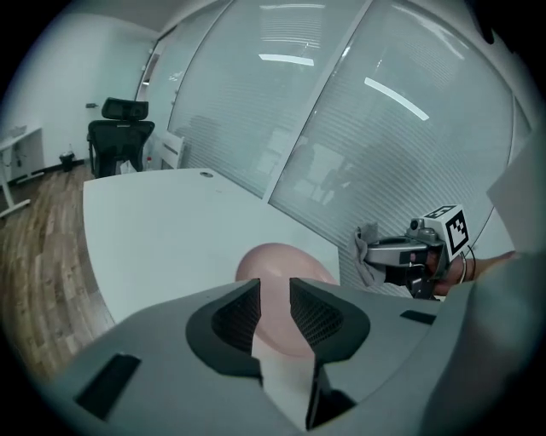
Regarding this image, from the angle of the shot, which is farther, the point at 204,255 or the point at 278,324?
the point at 204,255

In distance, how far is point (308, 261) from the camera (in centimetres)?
32.8

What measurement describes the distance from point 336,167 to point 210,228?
49.0 centimetres

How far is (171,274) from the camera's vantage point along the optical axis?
18.3cm

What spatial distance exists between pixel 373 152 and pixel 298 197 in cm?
35.5

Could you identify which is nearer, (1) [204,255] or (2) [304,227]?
(1) [204,255]

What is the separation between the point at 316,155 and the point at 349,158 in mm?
130

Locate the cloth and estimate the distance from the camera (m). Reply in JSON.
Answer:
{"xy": [372, 269], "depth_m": 0.161}

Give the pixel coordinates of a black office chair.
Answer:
(119, 137)

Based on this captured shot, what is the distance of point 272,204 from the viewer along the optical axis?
0.61 m

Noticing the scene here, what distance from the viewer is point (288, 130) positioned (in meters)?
0.48

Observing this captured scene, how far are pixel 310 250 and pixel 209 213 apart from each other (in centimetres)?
35.2

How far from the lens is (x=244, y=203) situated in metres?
0.51

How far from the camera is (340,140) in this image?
41.8cm

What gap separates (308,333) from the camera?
76 mm

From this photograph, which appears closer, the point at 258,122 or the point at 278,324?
the point at 278,324

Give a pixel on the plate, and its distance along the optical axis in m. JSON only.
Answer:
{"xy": [275, 264], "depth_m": 0.298}

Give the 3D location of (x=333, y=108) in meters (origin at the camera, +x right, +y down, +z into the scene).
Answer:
(0.231, -0.429, 0.386)

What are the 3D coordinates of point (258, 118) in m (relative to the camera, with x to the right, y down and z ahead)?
(-0.072, -0.463, 0.510)

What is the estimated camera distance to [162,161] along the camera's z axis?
86.8 centimetres
